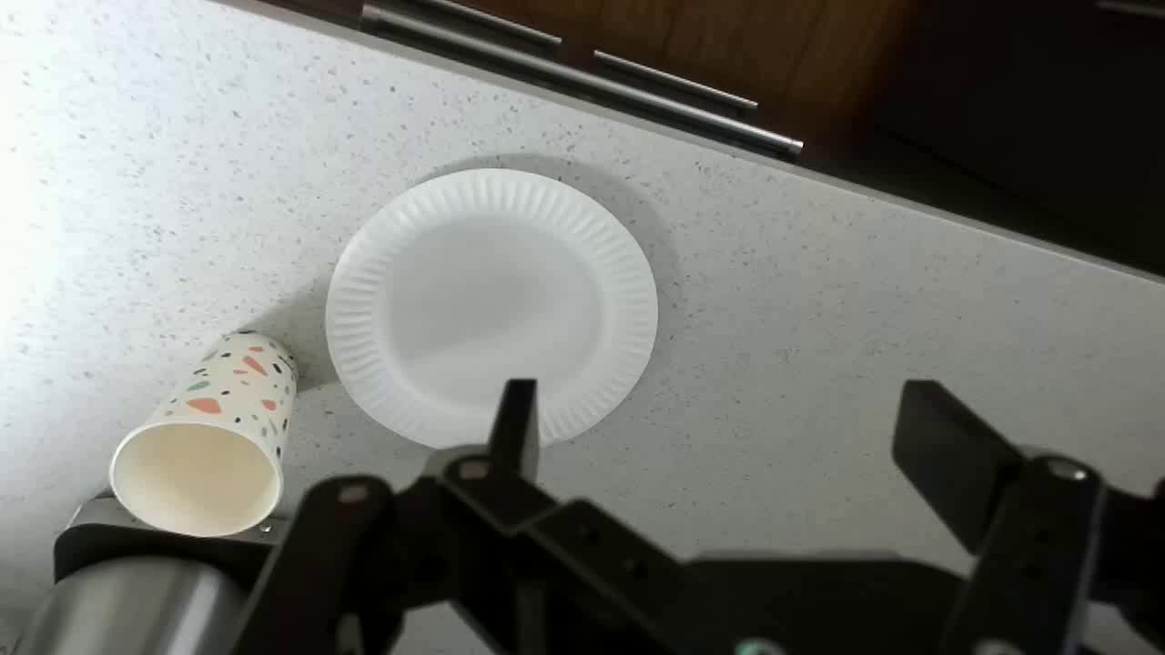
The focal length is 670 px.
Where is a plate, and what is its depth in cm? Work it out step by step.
Pixel: (492, 301)
Opposite edges: (324, 311), (657, 303)
Span in pixels = sqrt((657 - 324)^2 + (311 - 303)^2) = 333 px
Real span ≈ 22.3 cm
Distance = focal length * real span / span in pixels = 670 * 22.3 / 333 = 44.9 cm
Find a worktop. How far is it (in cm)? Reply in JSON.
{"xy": [774, 328], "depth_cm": 51.1}
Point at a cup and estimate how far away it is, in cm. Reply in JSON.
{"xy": [234, 396], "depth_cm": 38.5}
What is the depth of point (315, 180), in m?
0.405
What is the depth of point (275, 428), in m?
0.394
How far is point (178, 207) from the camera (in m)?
0.402
